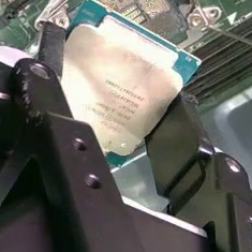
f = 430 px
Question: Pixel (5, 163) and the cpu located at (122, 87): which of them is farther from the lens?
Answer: cpu located at (122, 87)

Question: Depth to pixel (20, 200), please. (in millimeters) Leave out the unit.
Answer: 78

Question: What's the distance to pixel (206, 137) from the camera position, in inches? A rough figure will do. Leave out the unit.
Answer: 5

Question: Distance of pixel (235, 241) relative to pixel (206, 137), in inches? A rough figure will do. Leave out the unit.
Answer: 2

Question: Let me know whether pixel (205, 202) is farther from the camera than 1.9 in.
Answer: Yes.

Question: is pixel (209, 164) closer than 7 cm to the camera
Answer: No.

